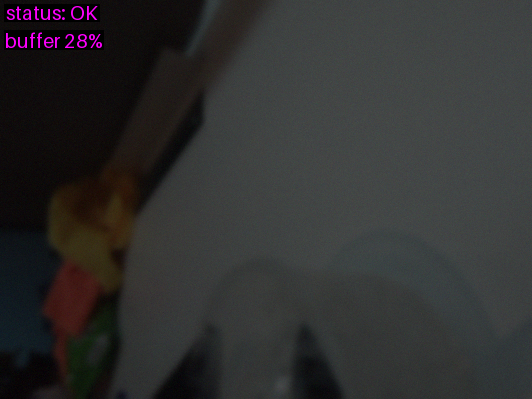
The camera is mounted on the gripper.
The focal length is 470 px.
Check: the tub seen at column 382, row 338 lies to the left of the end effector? No
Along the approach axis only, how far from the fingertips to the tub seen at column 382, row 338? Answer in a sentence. Along where the gripper points, the separation between its tips and the tub seen at column 382, row 338 is 6cm.
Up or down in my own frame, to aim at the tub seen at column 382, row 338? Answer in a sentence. Per the wrist feed, pointing the jaws at the tub seen at column 382, row 338 needs a move down.
